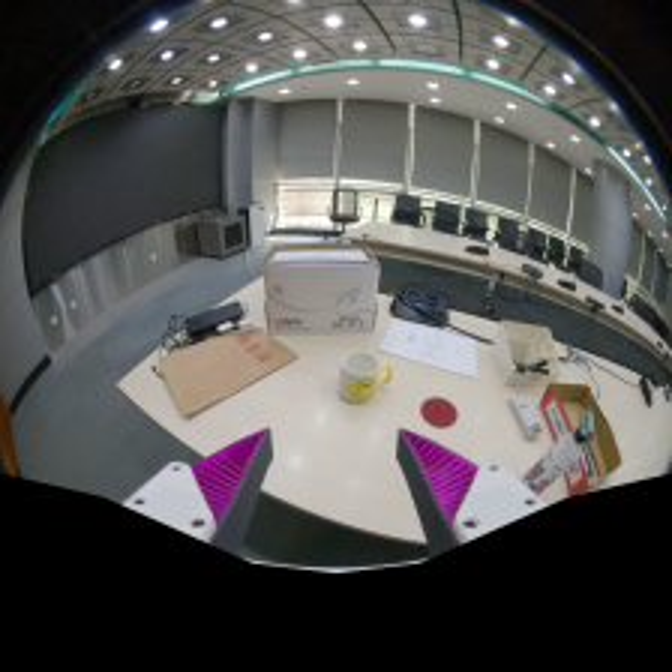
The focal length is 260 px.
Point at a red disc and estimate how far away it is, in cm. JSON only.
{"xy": [442, 415], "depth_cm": 54.7}
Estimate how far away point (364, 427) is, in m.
0.52
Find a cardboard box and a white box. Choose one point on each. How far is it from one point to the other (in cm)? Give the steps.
Cardboard box: pixel (310, 289), depth ≈ 71.0 cm
White box: pixel (514, 340), depth ≈ 65.7 cm
Gap in the image plane ≈ 62.2 cm
Depth gap = 71.0 - 65.7 = 5.3 cm
Straight-line distance = √(gap in the image plane² + depth gap²) = √(62.2² + 5.3²) = 62.4 cm
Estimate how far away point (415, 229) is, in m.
2.47
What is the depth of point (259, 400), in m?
0.57
